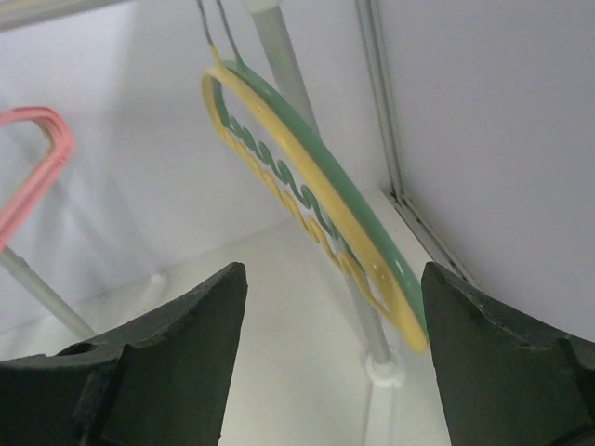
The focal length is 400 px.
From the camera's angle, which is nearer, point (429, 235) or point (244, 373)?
point (244, 373)

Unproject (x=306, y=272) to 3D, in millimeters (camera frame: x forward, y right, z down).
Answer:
(780, 19, 96)

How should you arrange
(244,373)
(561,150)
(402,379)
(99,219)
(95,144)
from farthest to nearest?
1. (99,219)
2. (95,144)
3. (244,373)
4. (402,379)
5. (561,150)

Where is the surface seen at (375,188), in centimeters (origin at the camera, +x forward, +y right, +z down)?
(91.5, 18.1, -8.0)

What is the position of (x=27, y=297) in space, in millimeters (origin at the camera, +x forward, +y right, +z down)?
(901, -565, 158)

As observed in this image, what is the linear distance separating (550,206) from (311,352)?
1.347 ft

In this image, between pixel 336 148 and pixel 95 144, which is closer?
pixel 95 144

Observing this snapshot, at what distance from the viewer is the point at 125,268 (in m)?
0.910

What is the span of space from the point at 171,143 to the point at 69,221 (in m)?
0.257

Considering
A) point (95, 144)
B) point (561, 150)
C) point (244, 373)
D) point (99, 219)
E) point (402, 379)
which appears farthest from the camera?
point (99, 219)

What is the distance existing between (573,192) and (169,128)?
25.73 inches

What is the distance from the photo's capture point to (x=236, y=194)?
0.864m

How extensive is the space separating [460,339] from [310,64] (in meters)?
0.706

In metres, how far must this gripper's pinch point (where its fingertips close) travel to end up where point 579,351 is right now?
0.091

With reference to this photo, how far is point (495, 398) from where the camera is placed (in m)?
0.078

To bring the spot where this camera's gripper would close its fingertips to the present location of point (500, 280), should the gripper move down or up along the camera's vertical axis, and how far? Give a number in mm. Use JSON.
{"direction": "down", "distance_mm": 72}

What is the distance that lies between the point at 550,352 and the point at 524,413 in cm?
1.2

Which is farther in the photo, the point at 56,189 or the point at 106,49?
the point at 56,189

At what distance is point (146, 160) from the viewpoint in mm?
784

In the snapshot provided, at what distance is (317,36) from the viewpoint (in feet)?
2.310

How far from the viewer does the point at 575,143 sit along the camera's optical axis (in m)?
0.340

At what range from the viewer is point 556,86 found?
1.113 ft

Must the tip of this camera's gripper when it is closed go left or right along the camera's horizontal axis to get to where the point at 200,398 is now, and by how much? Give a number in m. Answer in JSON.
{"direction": "left", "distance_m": 0.038}

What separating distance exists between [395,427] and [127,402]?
1.739 feet

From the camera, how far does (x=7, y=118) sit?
56.4 cm

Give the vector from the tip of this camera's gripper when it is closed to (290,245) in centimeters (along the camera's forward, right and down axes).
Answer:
(70.6, -2.6, 3.1)

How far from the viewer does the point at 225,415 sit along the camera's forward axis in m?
0.609
